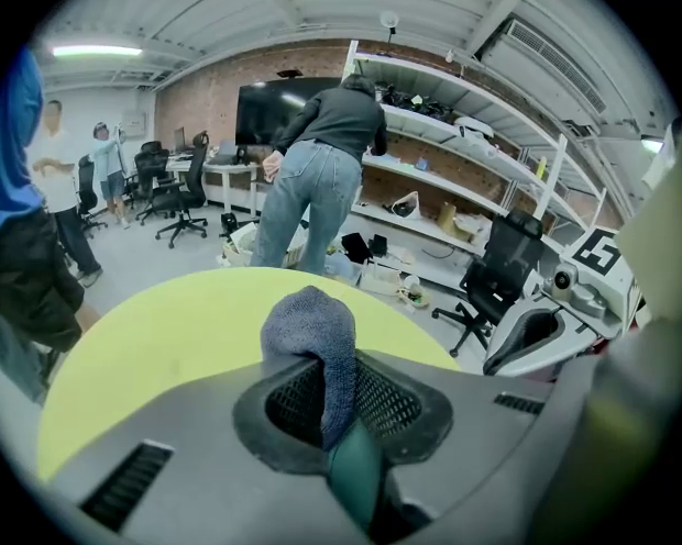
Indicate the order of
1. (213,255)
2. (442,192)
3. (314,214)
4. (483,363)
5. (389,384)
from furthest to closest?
(442,192)
(213,255)
(483,363)
(314,214)
(389,384)

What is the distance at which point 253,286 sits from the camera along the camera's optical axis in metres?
0.261

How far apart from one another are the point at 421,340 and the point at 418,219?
162.1 centimetres

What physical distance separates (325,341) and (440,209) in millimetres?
2340

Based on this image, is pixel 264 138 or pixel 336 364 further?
pixel 264 138

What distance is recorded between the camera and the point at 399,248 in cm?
171.2

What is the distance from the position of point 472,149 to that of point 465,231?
0.807 metres

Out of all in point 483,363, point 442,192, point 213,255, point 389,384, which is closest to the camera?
point 389,384

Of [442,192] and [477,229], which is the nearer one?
[477,229]

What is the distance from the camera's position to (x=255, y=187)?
209.2 cm

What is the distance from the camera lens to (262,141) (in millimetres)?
1495

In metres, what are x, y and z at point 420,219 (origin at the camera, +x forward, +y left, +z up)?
(1.624, -0.841, 0.560)

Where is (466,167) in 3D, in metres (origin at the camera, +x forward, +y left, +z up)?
(1.524, -1.511, 1.247)

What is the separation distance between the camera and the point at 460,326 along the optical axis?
136.6 cm

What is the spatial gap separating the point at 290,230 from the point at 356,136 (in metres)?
0.466

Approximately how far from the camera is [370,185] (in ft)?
6.317

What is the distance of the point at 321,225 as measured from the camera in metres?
0.707

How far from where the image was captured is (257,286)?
0.264 meters

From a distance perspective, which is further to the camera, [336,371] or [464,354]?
[464,354]

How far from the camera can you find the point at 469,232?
1336 mm

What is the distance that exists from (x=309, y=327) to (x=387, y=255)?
1689 mm

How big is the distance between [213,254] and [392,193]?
6.985 ft

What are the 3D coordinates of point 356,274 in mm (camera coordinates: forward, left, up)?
(1423, -136, -14)
